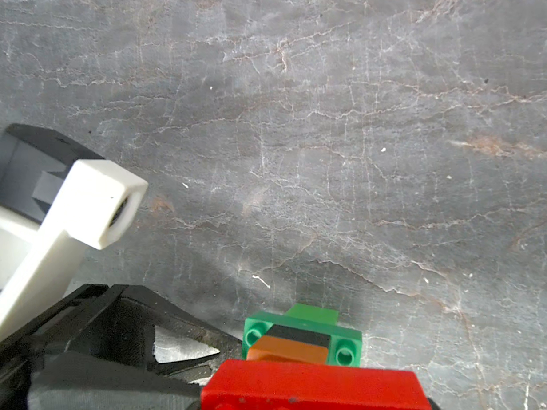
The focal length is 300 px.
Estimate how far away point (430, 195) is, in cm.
20.2
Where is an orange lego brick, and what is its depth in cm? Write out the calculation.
Location: (276, 349)
Edges: (250, 347), (328, 351)
Apparent span = sqrt((328 - 250)**2 + (351 - 347)**2) = 78 px
Physical span ~ 3.4 cm
Distance from the camera = focal length * physical span / apparent span = 300 * 3.4 / 78 = 13.1 cm
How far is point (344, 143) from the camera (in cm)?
21.1
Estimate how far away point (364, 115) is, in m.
0.209
